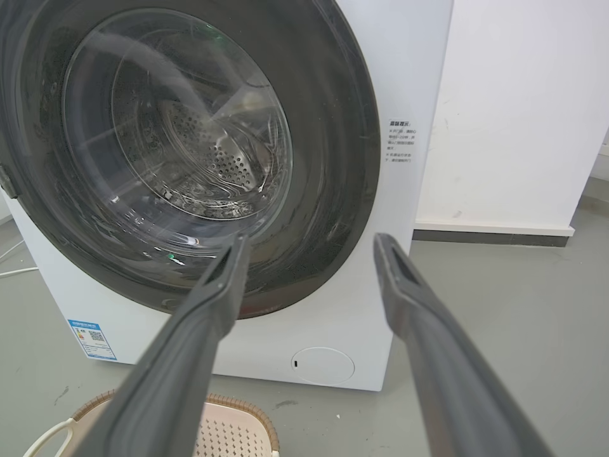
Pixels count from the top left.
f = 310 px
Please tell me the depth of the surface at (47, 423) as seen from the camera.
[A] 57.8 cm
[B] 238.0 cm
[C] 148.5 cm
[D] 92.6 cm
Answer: [A]
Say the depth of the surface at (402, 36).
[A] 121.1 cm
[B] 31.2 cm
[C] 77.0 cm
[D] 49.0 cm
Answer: [B]
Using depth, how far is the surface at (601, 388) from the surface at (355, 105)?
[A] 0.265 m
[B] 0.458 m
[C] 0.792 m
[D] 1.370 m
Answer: [C]
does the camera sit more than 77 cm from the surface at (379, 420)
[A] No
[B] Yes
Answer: [A]
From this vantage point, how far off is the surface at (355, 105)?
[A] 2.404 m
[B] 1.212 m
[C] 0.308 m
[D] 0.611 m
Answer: [C]
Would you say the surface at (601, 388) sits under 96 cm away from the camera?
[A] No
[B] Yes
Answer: [B]
